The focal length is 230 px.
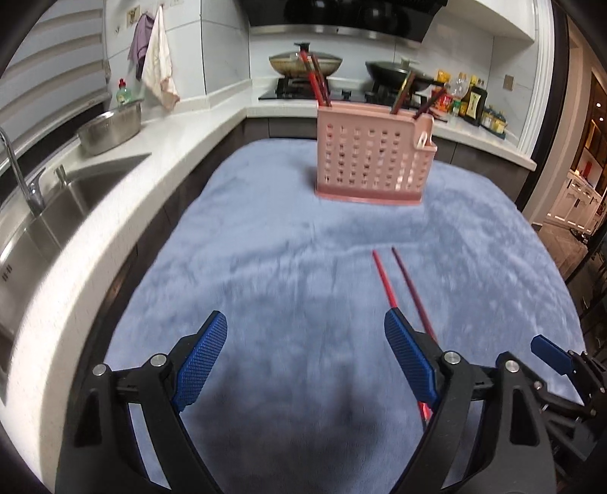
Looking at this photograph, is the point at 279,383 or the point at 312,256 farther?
the point at 312,256

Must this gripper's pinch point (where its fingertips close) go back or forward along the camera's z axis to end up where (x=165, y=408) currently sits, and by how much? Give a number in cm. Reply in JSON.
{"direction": "back", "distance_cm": 8.3}

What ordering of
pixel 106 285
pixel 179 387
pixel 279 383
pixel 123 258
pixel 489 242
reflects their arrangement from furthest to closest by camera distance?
pixel 489 242
pixel 123 258
pixel 106 285
pixel 279 383
pixel 179 387

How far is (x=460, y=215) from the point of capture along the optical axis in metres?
0.335

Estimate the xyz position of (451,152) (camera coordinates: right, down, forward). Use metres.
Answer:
(0.577, -0.367, 0.726)

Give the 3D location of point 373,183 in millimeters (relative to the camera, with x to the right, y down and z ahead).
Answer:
(109, -98, 343)

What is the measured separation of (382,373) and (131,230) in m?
0.352

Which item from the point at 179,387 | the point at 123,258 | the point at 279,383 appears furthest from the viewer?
the point at 123,258

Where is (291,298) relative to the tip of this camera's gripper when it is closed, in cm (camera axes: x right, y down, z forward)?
(-1.2, 1.8, 10.4)

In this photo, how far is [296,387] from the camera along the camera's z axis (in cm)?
17.2

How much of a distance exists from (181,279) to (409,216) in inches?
13.08

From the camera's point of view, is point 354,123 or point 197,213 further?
point 197,213

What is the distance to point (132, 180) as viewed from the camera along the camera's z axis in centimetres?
32.8

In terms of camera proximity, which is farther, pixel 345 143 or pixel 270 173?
pixel 270 173

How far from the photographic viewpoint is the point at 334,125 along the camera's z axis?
0.931ft

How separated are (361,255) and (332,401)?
17.0 centimetres

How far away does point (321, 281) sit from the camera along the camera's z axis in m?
0.250

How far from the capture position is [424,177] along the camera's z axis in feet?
1.072

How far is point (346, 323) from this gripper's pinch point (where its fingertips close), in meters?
0.103

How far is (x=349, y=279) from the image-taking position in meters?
0.252

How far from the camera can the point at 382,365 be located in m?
0.184

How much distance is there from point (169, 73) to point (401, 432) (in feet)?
3.297

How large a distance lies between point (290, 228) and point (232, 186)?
159 millimetres

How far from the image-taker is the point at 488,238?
0.965 feet

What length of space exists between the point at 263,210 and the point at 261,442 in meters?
0.295

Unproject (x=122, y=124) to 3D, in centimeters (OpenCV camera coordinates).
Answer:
(-54.1, -36.5, 46.4)

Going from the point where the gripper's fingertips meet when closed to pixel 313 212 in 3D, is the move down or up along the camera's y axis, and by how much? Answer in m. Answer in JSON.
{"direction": "up", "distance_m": 0.084}
